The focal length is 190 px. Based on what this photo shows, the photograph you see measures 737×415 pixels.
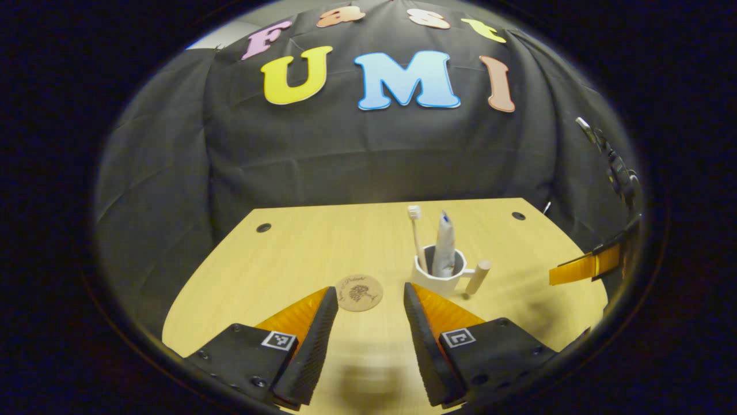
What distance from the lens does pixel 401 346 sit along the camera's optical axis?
215 mm

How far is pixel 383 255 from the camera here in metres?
0.43

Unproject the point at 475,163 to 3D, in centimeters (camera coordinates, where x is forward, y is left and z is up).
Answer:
(69.7, -48.1, 23.2)

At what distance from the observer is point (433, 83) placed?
56.0cm

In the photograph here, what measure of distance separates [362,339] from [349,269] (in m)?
0.19

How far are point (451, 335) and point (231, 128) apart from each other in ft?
3.73

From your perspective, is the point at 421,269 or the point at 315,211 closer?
the point at 421,269

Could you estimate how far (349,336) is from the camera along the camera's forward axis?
0.24 metres

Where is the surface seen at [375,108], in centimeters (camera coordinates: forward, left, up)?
(65.8, -2.9, 48.3)

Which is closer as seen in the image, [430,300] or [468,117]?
[430,300]

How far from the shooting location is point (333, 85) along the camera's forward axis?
62.2 centimetres

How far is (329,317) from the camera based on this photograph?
0.11m

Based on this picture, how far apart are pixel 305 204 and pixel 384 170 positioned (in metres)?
0.41

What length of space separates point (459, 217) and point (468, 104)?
569mm

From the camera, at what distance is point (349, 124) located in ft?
2.27

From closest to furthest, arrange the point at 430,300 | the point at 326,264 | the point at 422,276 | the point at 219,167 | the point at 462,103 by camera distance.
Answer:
the point at 430,300 < the point at 422,276 < the point at 326,264 < the point at 462,103 < the point at 219,167

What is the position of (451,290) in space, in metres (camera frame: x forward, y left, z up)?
(0.250, -0.134, -0.149)

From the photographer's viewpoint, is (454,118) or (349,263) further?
(454,118)

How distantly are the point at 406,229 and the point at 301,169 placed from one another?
0.55m

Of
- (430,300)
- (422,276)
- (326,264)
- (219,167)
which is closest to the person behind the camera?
(430,300)

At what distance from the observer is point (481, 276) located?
9.14 inches

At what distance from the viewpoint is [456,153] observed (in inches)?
27.16

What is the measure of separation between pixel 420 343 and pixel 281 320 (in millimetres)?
83
